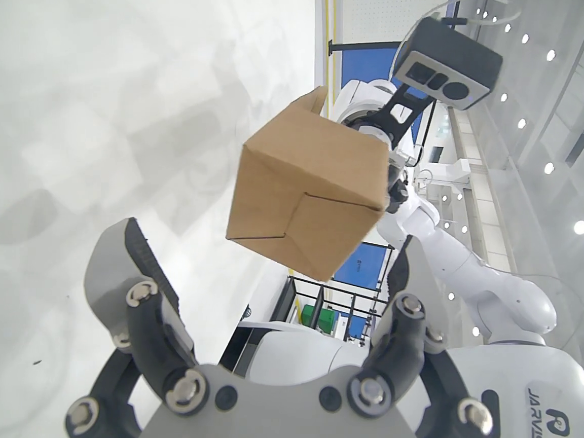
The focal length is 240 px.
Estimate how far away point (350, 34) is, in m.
2.471
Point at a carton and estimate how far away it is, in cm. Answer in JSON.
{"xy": [305, 194], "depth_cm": 13.6}
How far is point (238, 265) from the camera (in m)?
0.390
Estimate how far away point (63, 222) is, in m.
0.143
